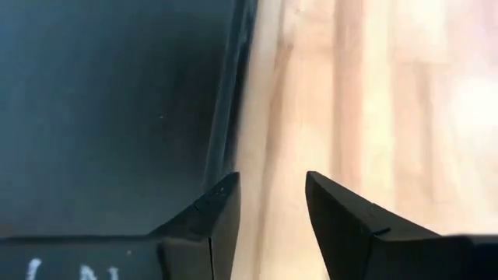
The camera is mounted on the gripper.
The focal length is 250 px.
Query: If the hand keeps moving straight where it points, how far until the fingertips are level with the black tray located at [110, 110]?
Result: It's 8.7 cm.
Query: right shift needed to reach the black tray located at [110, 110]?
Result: nope
